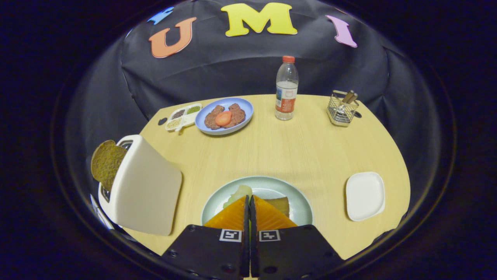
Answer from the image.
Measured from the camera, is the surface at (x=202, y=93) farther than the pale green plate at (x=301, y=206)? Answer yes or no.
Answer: yes
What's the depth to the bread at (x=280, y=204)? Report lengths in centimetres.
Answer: 19.3 cm
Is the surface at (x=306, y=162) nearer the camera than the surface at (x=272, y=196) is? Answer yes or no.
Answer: no
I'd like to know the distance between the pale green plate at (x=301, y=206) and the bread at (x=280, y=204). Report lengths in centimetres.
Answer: 4.1 cm
